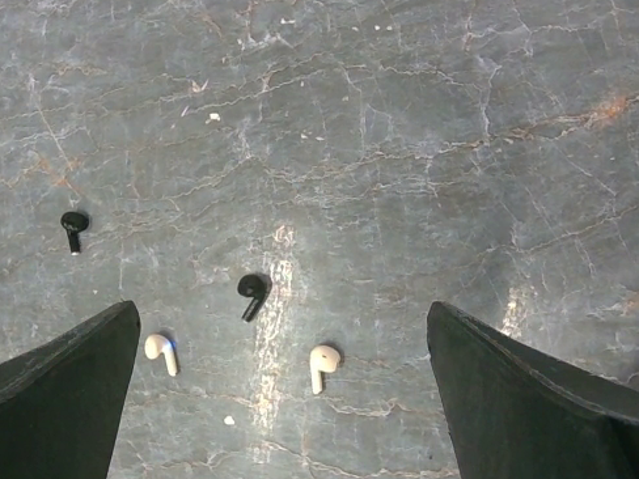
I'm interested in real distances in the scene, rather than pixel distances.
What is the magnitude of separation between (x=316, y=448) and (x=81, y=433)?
9.43 inches

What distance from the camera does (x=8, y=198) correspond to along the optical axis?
1.269 ft

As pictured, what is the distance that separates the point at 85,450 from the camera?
107 mm

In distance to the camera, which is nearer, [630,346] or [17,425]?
[17,425]

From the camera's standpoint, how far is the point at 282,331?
327mm

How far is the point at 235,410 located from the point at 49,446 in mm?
257

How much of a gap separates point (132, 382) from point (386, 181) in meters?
0.227

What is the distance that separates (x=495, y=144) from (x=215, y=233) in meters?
0.181

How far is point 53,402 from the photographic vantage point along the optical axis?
9.3 centimetres

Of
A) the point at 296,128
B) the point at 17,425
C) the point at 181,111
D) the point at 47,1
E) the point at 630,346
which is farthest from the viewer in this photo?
the point at 47,1

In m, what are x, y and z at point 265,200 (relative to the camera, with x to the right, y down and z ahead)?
(-0.035, -0.025, 0.329)

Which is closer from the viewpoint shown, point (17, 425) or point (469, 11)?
point (17, 425)

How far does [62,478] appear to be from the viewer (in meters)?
0.096

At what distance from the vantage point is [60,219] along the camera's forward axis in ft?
1.225

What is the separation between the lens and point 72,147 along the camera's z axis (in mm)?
369

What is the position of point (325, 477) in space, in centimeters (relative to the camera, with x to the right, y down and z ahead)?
(0.4, 15.0, 32.1)

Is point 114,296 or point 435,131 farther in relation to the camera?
point 114,296

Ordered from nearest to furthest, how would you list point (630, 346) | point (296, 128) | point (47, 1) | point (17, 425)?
point (17, 425), point (630, 346), point (296, 128), point (47, 1)

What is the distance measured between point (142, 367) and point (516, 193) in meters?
0.271

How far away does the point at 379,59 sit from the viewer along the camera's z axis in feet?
1.009

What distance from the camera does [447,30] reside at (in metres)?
0.297

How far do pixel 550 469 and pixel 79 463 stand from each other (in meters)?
0.091

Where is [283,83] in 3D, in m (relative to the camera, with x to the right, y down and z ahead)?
(-0.023, -0.099, 0.324)
